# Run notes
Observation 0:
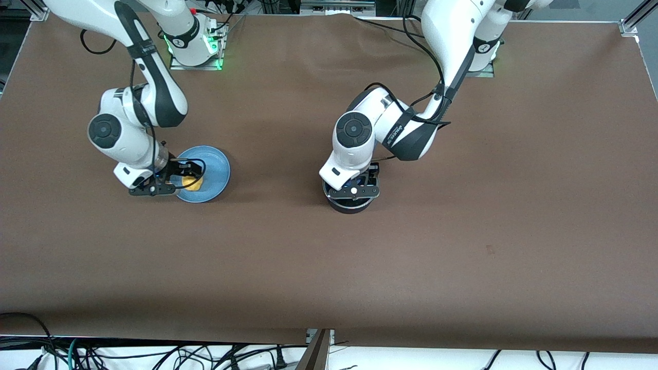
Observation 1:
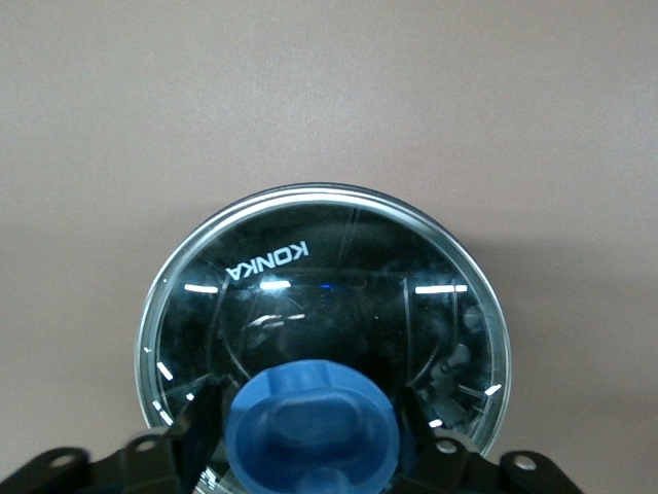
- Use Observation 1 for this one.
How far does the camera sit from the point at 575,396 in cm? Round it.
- 27cm.
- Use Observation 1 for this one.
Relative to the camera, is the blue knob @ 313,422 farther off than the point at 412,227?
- No.
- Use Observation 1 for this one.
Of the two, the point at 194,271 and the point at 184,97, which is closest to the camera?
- The point at 194,271.
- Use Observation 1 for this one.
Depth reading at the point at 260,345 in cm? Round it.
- 18cm.
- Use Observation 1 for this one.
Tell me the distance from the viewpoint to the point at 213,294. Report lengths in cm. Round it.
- 18cm.
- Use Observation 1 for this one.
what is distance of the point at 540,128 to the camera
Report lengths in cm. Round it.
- 24cm.
